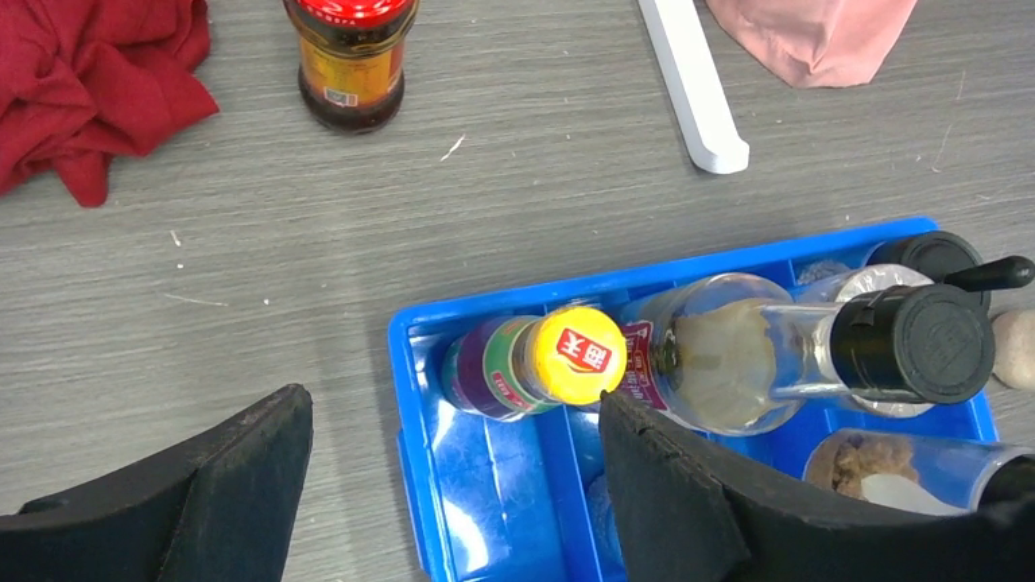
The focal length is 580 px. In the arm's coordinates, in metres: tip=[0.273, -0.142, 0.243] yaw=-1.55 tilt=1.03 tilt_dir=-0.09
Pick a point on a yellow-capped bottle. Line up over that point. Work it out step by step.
Yellow-capped bottle: at (528, 364)
Spot straight below the gripper: (402, 405)
Gap right in the picture: about 0.034 m
Gap up in the picture: about 0.012 m
Picture right, in the arm's axes = (cos(yaw), sin(yaw)) = (cos(-1.55), sin(-1.55)) = (0.021, -1.000)
Picture up, in the arm's axes = (-sin(yaw), cos(yaw)) = (1.000, 0.021)
Move = gap right * picture right + gap up * picture up = 0.034 * (0.021, -1.000) + 0.012 * (1.000, 0.021) = (0.013, -0.034) m
New position = tip + move = (0.273, -0.142) + (0.013, -0.034) = (0.286, -0.176) m
Length of the move = sqrt(0.013^2 + (-0.034)^2) = 0.036 m
Lined up to begin with (within 0.02 m)? 0.036 >= 0.02, so no
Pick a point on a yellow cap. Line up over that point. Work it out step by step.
Yellow cap: at (576, 342)
Spot straight below the gripper: (402, 405)
Gap right in the picture: about 0.045 m
Gap up in the picture: about 0.018 m
Picture right, in the arm's axes = (cos(yaw), sin(yaw)) = (cos(-1.55), sin(-1.55)) = (0.021, -1.000)
Picture up, in the arm's axes = (-sin(yaw), cos(yaw)) = (1.000, 0.021)
Move = gap right * picture right + gap up * picture up = 0.045 * (0.021, -1.000) + 0.018 * (1.000, 0.021) = (0.019, -0.045) m
New position = tip + move = (0.273, -0.142) + (0.019, -0.045) = (0.292, -0.187) m
Length of the move = sqrt(0.019^2 + (-0.045)^2) = 0.049 m
Lined up to begin with (within 0.02 m)? 0.049 >= 0.02, so no
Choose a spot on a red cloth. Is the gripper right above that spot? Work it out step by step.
Red cloth: at (45, 84)
Spot straight below the gripper: (402, 405)
Gap right in the picture: about -0.179 m
Gap up in the picture: about 0.155 m
Picture right, in the arm's axes = (cos(yaw), sin(yaw)) = (cos(-1.55), sin(-1.55)) = (0.021, -1.000)
Picture up, in the arm's axes = (-sin(yaw), cos(yaw)) = (1.000, 0.021)
Move = gap right * picture right + gap up * picture up = -0.179 * (0.021, -1.000) + 0.155 * (1.000, 0.021) = (0.151, 0.182) m
New position = tip + move = (0.273, -0.142) + (0.151, 0.182) = (0.424, 0.040) m
Length of the move = sqrt(0.151^2 + 0.182^2) = 0.236 m
Lined up (within 0.02 m)? 0.236 >= 0.02, so no
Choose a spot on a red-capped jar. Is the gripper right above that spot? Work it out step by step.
Red-capped jar: at (351, 30)
Spot straight below the gripper: (402, 405)
Gap right in the picture: about -0.032 m
Gap up in the picture: about 0.168 m
Picture right, in the arm's axes = (cos(yaw), sin(yaw)) = (cos(-1.55), sin(-1.55)) = (0.021, -1.000)
Picture up, in the arm's axes = (-sin(yaw), cos(yaw)) = (1.000, 0.021)
Move = gap right * picture right + gap up * picture up = -0.032 * (0.021, -1.000) + 0.168 * (1.000, 0.021) = (0.167, 0.036) m
New position = tip + move = (0.273, -0.142) + (0.167, 0.036) = (0.440, -0.106) m
Length of the move = sqrt(0.167^2 + 0.036^2) = 0.171 m
Lined up (within 0.02 m)? 0.171 >= 0.02, so no
